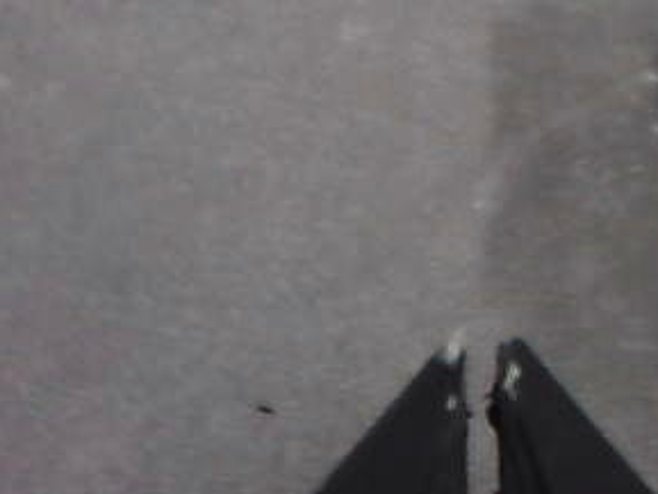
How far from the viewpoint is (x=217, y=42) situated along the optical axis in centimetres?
39.2

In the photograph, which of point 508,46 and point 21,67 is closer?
point 21,67

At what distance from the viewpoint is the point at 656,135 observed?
374mm

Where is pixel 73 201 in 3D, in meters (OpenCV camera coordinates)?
(-0.073, -0.014, 0.318)

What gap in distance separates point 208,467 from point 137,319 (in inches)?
1.98

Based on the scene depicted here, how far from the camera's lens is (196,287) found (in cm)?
29.5

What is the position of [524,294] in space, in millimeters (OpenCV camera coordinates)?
(58, 15, 304)

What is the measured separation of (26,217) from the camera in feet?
1.02

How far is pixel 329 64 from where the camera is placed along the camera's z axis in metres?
0.39

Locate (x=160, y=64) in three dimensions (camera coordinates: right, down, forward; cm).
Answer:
(-6.0, -6.5, 37.8)

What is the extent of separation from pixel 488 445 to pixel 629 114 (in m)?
0.17

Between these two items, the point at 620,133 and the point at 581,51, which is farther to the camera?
the point at 581,51

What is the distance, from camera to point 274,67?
15.11 inches

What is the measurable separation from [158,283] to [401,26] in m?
0.17

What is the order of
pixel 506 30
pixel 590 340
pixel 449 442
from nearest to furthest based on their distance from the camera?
pixel 449 442
pixel 590 340
pixel 506 30

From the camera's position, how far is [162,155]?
1.108 ft

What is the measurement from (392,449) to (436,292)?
0.21 m

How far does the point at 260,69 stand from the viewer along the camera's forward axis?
1.252ft

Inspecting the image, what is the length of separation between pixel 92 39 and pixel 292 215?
11.7cm

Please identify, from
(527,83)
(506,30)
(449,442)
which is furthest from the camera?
(506,30)

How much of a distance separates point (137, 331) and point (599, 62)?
0.23 metres

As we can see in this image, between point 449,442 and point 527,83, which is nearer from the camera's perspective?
point 449,442

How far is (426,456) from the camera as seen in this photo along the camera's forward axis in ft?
0.31
